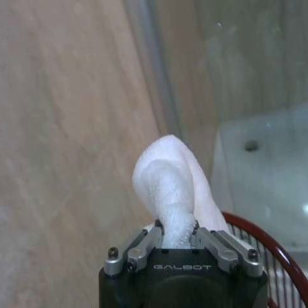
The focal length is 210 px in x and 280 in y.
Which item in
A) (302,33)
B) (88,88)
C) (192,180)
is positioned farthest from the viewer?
(302,33)

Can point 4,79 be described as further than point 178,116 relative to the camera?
No

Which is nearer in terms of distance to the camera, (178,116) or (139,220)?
(139,220)

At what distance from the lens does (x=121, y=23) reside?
14.45 inches

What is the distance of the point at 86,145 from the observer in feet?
0.892

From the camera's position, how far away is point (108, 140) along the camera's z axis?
311 millimetres

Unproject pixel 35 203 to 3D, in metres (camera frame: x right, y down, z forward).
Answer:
(-0.114, 0.036, 0.207)

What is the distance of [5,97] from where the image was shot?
0.191 meters

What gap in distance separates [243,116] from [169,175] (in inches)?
12.50

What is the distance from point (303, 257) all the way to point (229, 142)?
31.7 cm

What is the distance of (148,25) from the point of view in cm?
40.5

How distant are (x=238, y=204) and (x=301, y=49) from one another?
0.968 ft

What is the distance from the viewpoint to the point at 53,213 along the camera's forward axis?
223 millimetres

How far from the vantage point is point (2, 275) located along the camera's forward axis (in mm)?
178

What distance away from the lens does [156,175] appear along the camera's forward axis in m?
0.197

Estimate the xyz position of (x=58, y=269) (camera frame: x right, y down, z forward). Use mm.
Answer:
(-99, 91, 222)

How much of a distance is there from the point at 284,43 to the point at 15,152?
0.431 meters
